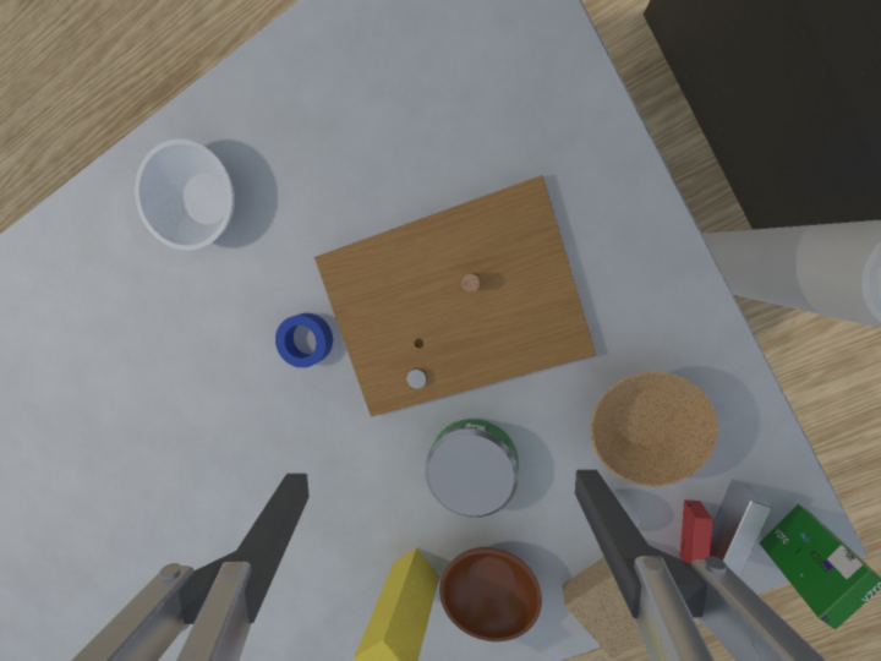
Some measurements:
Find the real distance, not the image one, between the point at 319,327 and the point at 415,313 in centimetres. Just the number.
9.1
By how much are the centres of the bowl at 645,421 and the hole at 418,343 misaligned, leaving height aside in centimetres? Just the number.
21.1
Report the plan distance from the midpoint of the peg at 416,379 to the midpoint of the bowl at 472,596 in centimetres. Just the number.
21.7
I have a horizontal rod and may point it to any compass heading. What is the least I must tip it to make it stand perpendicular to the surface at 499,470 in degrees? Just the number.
90
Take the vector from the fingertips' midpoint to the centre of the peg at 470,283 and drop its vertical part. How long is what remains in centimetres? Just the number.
5.3
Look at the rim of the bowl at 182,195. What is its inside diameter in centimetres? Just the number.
8.8
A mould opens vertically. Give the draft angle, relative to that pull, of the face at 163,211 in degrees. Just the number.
33
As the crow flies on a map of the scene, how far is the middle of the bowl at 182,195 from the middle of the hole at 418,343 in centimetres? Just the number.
25.0
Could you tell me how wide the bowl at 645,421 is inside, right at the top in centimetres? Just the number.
9.5
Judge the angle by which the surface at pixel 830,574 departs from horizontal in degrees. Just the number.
90
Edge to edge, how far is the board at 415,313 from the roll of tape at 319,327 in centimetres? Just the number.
1.3
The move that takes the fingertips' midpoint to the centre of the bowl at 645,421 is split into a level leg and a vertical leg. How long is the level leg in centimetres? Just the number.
15.0
